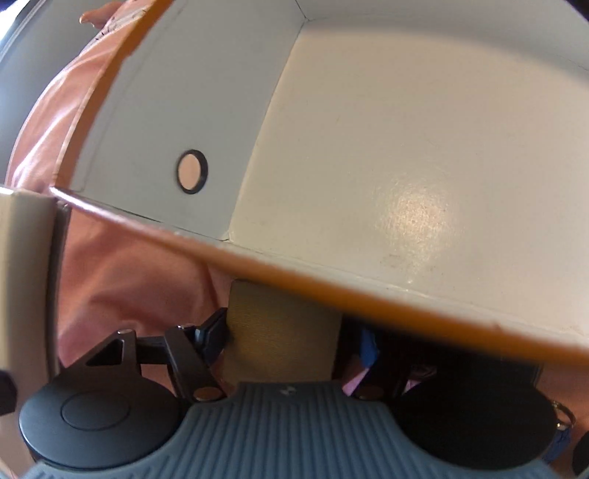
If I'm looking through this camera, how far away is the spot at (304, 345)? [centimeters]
10.3 cm or so.
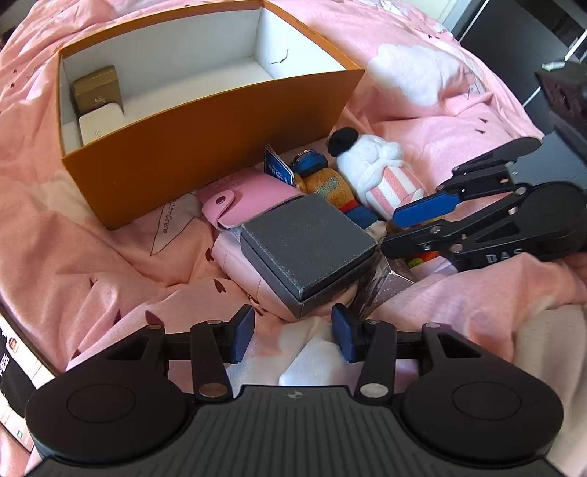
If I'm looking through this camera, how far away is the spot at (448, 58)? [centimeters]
30.9 cm or so.
